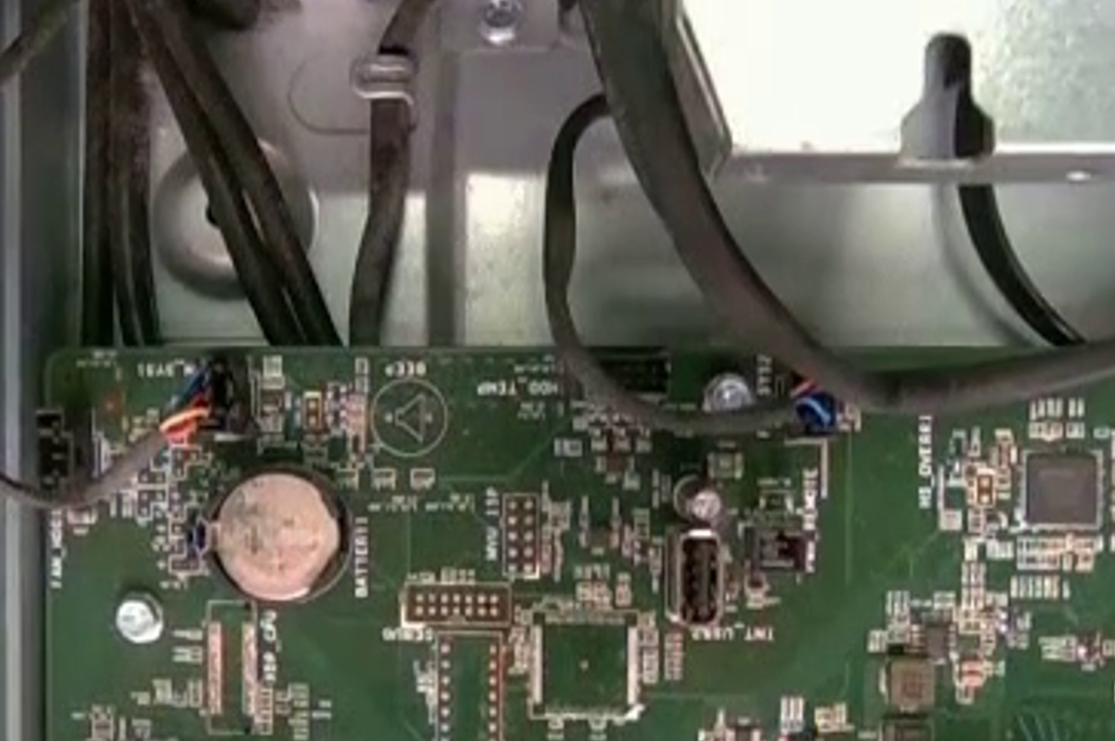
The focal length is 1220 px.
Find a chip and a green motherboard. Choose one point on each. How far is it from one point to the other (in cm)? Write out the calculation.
Chip: pixel (1061, 476), depth: about 18.7 cm
Green motherboard: pixel (1061, 690), depth: about 18.9 cm
Offset across the image: about 3.3 cm
Depth offset = 18.9 - 18.7 = 0.2 cm
Distance = sqrt(offset across the image^2 + depth offset^2) = sqrt(3.3^2 + 0.2^2) = 3.3 cm
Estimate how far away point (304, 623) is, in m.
0.196
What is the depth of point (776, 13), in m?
0.109
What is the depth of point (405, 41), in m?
0.202
